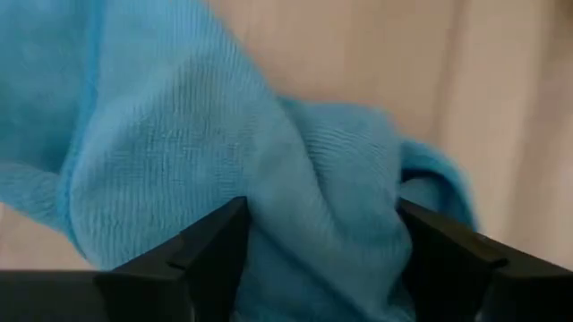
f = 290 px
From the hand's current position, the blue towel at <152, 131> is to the left.
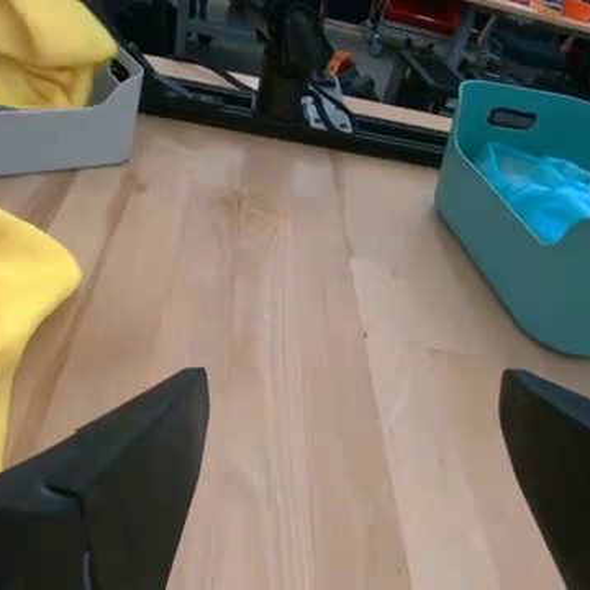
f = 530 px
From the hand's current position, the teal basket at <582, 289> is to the right.
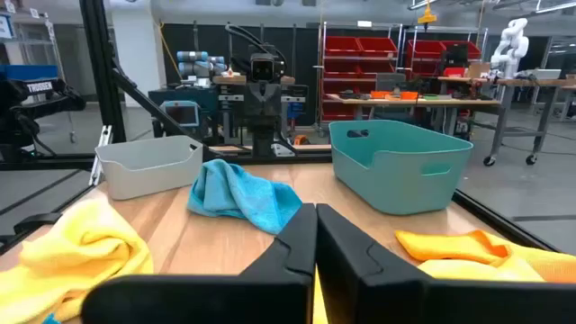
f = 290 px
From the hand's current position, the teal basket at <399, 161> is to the right.
